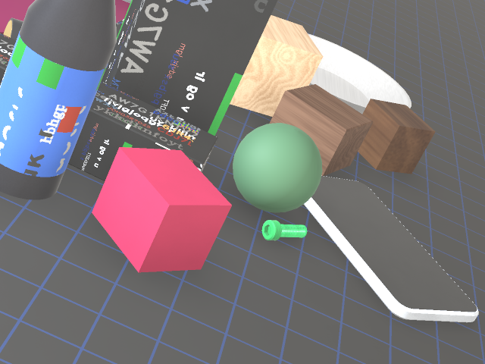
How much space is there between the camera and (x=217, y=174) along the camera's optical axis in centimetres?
68.3

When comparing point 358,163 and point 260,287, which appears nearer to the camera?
point 260,287

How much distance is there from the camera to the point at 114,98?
62.3 centimetres

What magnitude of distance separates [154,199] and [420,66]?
655 millimetres

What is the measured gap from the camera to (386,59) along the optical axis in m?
1.09

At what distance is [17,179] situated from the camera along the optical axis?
1.806 ft

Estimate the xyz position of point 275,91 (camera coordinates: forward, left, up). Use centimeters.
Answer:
(80.3, -2.5, 7.0)

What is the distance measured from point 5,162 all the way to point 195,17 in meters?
0.15

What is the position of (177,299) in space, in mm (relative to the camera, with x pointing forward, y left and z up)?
(537, 33, -60)

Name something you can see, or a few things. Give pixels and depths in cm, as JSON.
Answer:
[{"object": "block", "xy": [324, 123], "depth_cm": 74.4}, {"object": "bolt", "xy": [282, 230], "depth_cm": 63.4}]

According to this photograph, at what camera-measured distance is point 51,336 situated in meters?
0.47

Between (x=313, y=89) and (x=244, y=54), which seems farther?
(x=313, y=89)

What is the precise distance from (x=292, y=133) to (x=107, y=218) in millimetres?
139

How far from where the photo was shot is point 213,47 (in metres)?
0.63

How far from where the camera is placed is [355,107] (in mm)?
868

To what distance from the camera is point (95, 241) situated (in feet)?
1.81

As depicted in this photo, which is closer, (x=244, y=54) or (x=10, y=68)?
(x=10, y=68)

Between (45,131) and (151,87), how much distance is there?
0.12 metres
